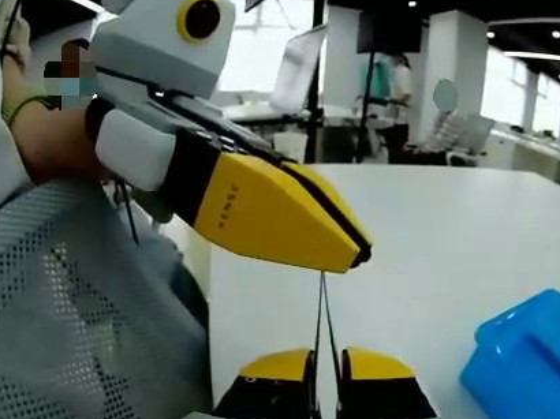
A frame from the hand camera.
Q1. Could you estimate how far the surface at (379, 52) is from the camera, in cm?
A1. 156.4cm or so.

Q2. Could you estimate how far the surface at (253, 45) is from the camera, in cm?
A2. 366.8cm or so.

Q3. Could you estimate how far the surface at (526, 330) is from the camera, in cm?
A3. 16.8cm or so.

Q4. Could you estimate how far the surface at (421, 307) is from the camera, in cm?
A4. 23.6cm or so.

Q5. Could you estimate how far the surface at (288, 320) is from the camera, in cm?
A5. 23.2cm or so.

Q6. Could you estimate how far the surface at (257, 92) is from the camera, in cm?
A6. 392.5cm or so.

